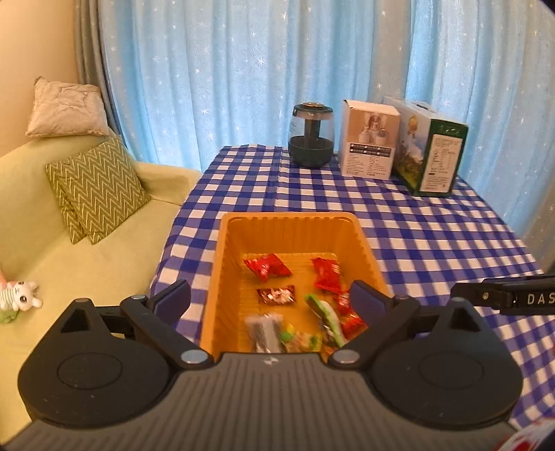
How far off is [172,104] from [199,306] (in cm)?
103.8

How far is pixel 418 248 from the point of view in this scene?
17.06 inches

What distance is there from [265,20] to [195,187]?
66.0 cm

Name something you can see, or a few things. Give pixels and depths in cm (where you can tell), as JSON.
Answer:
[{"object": "dark red candy", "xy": [276, 296], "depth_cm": 33.9}, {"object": "orange plastic basket", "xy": [229, 250], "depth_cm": 36.4}, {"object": "green box", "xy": [430, 149], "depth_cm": 50.2}, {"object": "green sofa", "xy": [35, 222]}, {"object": "green-striped packet", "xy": [324, 312], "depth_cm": 29.6}, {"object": "white box", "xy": [368, 139], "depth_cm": 59.0}]

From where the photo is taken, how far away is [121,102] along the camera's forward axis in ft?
3.541

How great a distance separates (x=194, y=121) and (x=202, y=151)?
14.6cm

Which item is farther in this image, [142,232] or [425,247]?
[142,232]

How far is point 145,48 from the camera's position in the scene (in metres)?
0.890

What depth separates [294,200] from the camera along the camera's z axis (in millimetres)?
554

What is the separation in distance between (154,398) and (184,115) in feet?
3.925

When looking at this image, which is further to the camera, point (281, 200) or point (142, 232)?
point (142, 232)

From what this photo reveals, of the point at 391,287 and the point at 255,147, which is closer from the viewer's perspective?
the point at 391,287

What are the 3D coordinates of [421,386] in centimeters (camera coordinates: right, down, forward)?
(3.5, 3.9, 4.3)

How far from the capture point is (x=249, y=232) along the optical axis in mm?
408

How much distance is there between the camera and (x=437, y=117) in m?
0.473

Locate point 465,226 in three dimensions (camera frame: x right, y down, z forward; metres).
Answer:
(0.449, 0.017, 0.475)

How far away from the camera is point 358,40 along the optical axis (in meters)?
0.717

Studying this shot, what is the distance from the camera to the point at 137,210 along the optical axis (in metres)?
1.092
